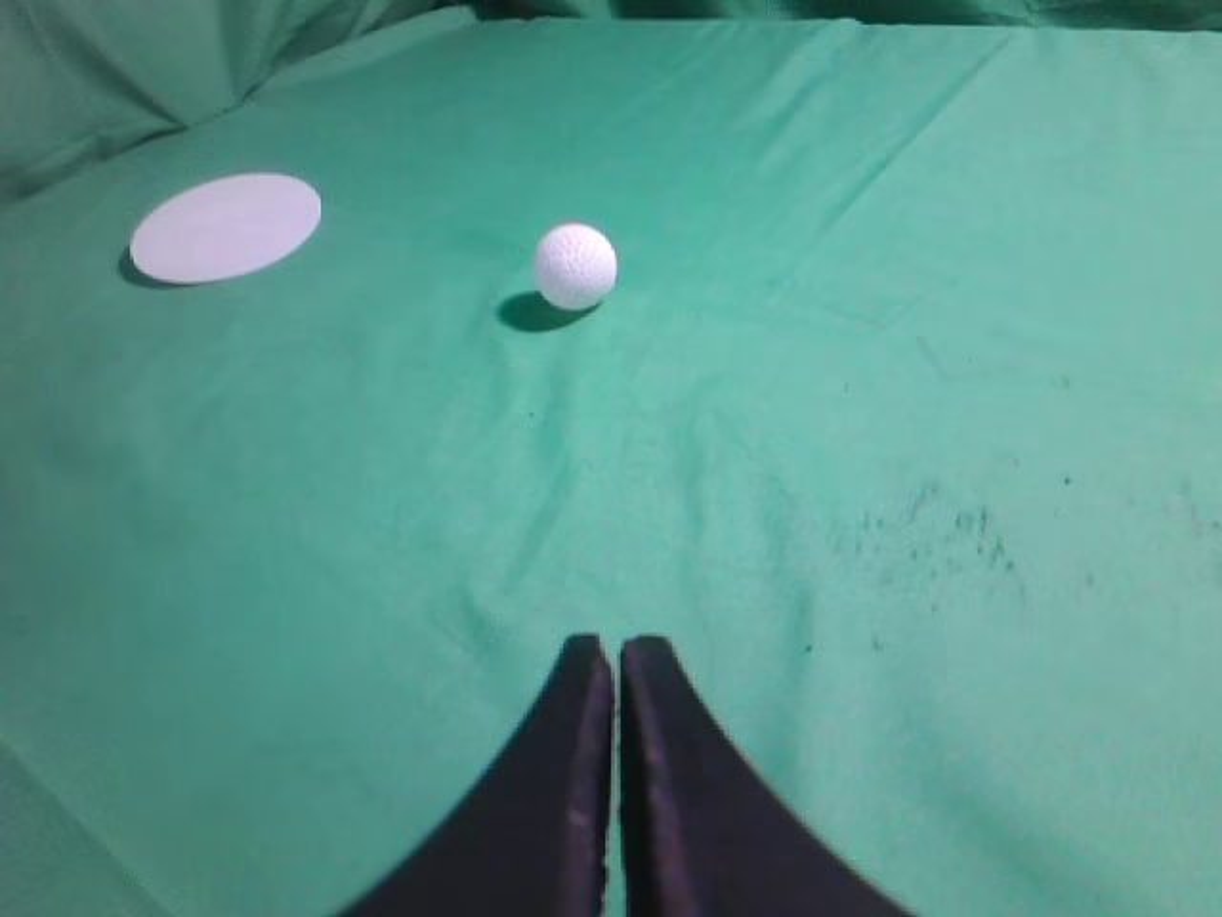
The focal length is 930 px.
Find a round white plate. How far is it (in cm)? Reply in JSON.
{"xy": [235, 224], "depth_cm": 61.1}
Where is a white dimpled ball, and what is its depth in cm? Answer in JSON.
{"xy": [575, 256], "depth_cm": 43.8}
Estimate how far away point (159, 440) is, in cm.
44.7
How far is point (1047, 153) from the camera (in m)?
0.492
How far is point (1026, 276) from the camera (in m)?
0.413
